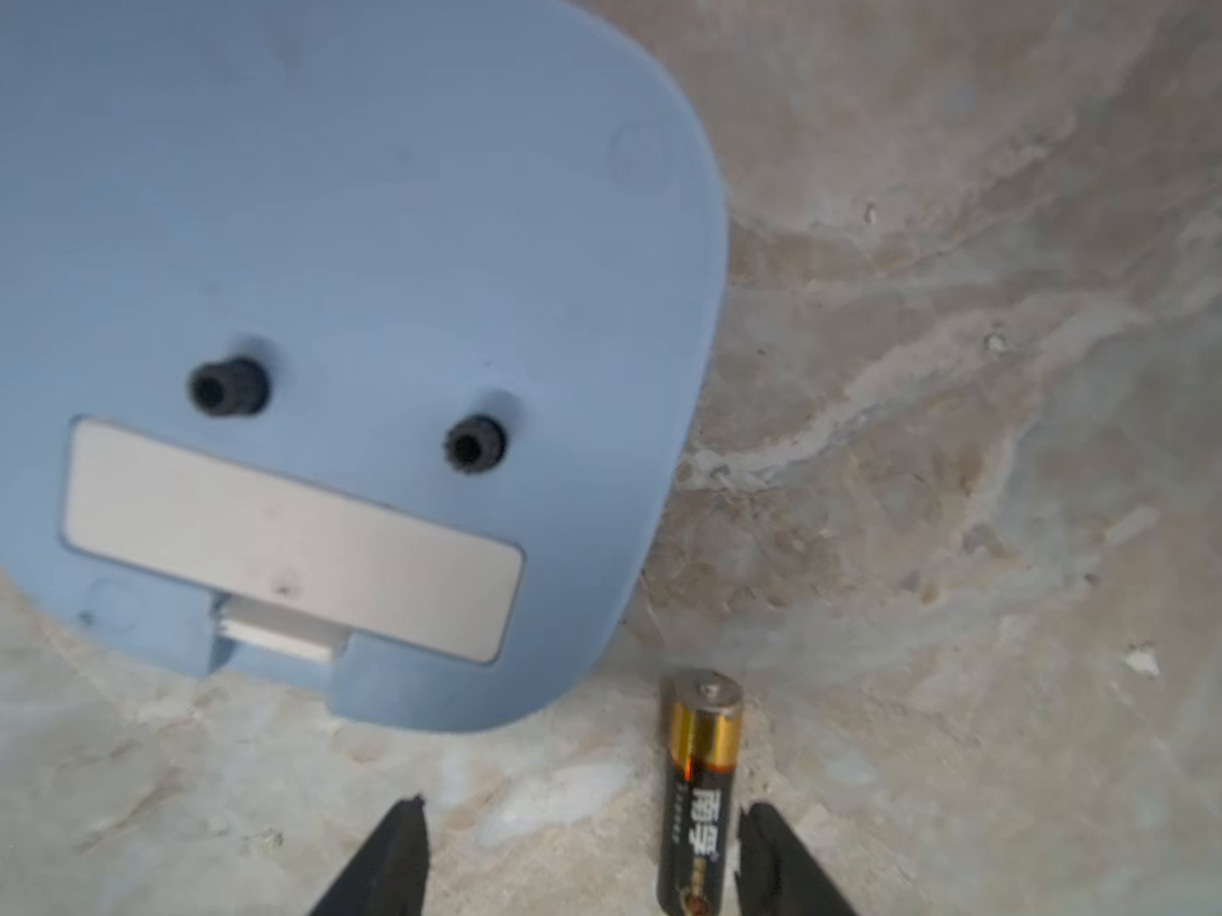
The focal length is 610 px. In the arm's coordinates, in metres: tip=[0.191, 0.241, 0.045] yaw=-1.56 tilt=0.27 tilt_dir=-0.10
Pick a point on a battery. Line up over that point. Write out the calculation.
Battery: pixel (705, 715)
Where the gripper would land: (591, 711)
Gap right in the picture ≈ 0.021 m
Gap up in the picture ≈ 0.006 m
Picture right, in the arm's axes = (cos(yaw), sin(yaw)) = (cos(-1.56), sin(-1.56)) = (0.011, -1.000)
Picture up, in the arm's axes = (-sin(yaw), cos(yaw)) = (1.000, 0.011)
Move = gap right × picture right + gap up × picture up = 0.021 × (0.011, -1.000) + 0.006 × (1.000, 0.011) = (0.006, -0.021) m
Target = tip + move = (0.191, 0.241) + (0.006, -0.021) = (0.197, 0.220) m
Distance to move = √(0.006² + (-0.021)²) = 0.022 m
Lined up already (within 0.02 m)? 0.022 ≥ 0.02, so no
